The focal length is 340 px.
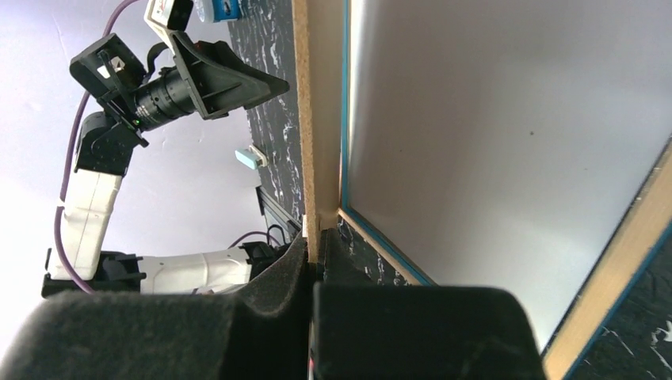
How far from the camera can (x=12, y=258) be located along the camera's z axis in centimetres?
74.9

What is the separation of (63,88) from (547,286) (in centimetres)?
88.9

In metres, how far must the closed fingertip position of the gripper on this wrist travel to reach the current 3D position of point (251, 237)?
0.93

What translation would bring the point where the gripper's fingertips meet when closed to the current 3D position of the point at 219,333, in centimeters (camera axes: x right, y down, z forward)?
(-0.3, -0.5, -11.8)

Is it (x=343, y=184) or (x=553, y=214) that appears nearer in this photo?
(x=553, y=214)

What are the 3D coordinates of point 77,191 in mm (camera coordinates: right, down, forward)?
(-339, -2, 444)

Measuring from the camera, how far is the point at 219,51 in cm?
47.2

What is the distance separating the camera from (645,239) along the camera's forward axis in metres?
0.20

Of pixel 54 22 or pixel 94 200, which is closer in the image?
pixel 94 200

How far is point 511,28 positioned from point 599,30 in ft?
0.18

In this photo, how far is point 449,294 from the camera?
0.03 m

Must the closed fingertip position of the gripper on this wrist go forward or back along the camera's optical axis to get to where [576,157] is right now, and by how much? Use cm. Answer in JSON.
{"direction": "forward", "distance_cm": 7.5}

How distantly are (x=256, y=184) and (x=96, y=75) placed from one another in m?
0.59

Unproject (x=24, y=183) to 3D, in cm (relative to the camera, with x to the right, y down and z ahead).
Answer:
(-65.7, -2.2, 71.6)

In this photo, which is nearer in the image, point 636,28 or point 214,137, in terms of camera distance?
point 636,28

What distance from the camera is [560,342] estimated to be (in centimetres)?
27.4

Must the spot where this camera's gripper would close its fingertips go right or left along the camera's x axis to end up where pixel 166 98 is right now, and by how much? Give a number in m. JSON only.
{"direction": "left", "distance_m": 0.200}

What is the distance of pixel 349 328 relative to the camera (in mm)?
31

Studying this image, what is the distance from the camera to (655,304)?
0.691 ft

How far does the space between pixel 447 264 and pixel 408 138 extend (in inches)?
5.56

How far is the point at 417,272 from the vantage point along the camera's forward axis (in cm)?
41.7

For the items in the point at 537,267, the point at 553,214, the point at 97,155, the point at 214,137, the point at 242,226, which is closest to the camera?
the point at 553,214

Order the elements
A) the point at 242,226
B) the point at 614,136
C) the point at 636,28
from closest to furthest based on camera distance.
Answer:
the point at 636,28, the point at 614,136, the point at 242,226

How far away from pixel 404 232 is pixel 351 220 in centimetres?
10.7

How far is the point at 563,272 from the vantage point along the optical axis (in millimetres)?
255

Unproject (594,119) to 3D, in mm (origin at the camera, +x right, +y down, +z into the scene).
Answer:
(158, -46, 208)

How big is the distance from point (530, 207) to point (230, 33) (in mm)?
757
